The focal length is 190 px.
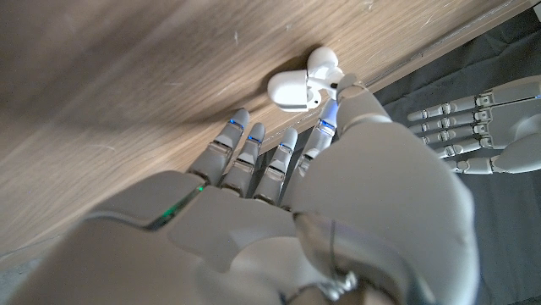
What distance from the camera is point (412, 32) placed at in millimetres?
210

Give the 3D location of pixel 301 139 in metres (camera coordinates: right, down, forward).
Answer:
(0.104, -0.069, 0.712)

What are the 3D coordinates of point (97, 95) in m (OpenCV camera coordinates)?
(-0.077, -0.026, 0.082)

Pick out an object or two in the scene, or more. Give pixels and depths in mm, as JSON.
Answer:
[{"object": "white earbud", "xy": [322, 62], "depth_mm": 125}]

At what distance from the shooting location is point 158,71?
0.09 m

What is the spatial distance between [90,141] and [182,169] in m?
0.18

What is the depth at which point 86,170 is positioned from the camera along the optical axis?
14.4 cm

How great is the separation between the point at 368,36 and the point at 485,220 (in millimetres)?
750

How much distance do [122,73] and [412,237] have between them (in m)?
0.12

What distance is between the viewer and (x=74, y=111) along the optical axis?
0.08m

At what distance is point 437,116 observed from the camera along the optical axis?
1.149ft

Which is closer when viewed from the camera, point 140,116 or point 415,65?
point 140,116

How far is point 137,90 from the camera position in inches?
3.58

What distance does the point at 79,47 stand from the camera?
0.06 m

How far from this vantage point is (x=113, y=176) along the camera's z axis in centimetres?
18.3

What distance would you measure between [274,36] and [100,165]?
15.7 cm

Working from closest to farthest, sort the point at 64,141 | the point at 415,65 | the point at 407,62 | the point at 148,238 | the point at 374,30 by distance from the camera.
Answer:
the point at 148,238 < the point at 64,141 < the point at 374,30 < the point at 407,62 < the point at 415,65

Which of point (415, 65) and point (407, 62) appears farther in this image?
point (415, 65)
